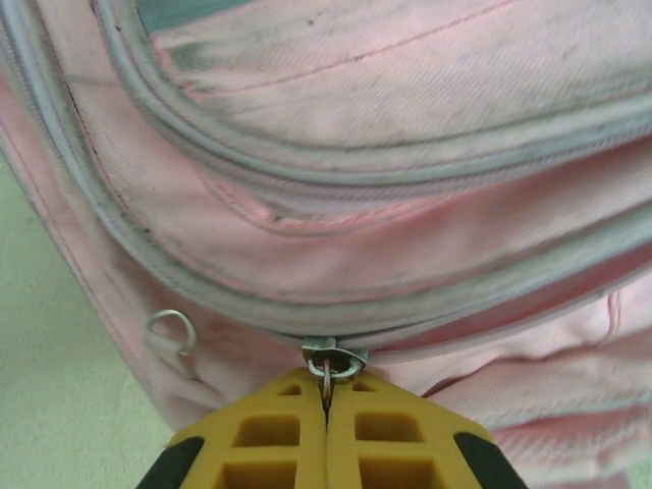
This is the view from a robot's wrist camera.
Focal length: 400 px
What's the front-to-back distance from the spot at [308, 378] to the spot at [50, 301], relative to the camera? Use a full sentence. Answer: The camera's distance to the spot at [50, 301] is greater than its distance to the spot at [308, 378] by 3.6 inches.
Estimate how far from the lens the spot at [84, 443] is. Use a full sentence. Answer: The spot at [84, 443] appears at a camera distance of 6.6 inches.
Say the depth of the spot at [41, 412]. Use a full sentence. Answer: The scene depth at the spot at [41, 412] is 6.6 inches.
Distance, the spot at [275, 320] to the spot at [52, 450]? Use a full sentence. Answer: The spot at [275, 320] and the spot at [52, 450] are 5.6 inches apart.
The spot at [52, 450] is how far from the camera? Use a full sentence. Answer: Looking through the camera, the spot at [52, 450] is about 6.5 inches away.
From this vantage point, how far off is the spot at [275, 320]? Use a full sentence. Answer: The camera sees the spot at [275, 320] at a depth of 3.7 inches.
